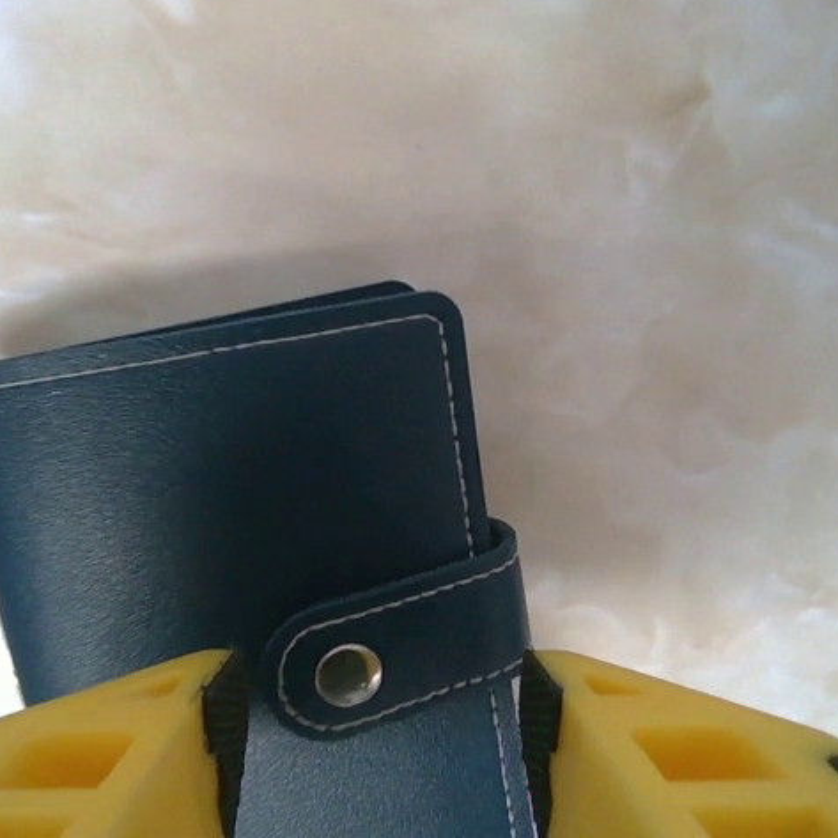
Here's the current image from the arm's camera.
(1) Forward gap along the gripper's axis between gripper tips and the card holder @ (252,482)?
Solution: 0.013 m
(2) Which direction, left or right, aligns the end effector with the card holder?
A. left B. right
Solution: A. left
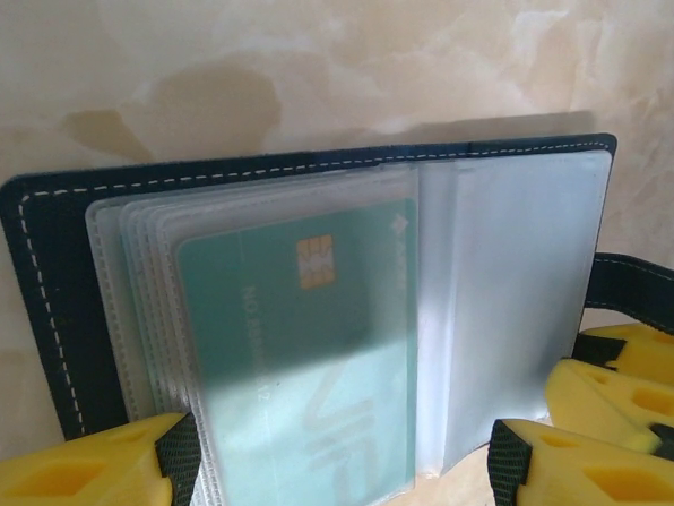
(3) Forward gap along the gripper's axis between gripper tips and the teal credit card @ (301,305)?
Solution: 0.013 m
